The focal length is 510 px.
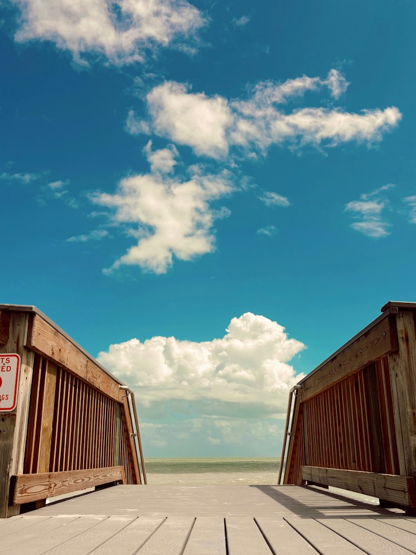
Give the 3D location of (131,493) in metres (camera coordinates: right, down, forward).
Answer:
(-0.79, 2.26, 5.38)

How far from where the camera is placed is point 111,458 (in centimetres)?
703

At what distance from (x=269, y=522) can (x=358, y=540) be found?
2.30 ft

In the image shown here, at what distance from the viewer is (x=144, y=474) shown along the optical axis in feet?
30.0

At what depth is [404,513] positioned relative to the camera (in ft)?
11.5

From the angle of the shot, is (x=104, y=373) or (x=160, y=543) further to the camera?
(x=104, y=373)

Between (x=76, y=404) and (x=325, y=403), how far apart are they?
111 inches

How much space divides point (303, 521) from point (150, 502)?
1.73 meters

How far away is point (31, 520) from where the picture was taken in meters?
3.21

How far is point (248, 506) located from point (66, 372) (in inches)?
80.1

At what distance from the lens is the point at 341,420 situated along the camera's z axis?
17.2 feet

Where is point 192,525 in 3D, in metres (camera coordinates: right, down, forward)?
(-0.09, 1.41, 2.92)

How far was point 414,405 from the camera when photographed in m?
3.50

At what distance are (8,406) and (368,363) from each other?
9.09 feet

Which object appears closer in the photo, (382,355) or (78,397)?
(382,355)

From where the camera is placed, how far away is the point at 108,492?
5512 mm

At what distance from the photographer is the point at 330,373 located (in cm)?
544

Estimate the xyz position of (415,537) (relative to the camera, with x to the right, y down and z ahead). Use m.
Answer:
(1.02, 1.28, 2.52)

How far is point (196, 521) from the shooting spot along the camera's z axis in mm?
3089

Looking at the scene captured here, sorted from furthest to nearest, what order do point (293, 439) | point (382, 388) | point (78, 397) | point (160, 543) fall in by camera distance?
point (293, 439)
point (78, 397)
point (382, 388)
point (160, 543)

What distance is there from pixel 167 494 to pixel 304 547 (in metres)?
3.13

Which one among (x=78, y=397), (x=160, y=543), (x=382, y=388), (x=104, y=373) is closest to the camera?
(x=160, y=543)
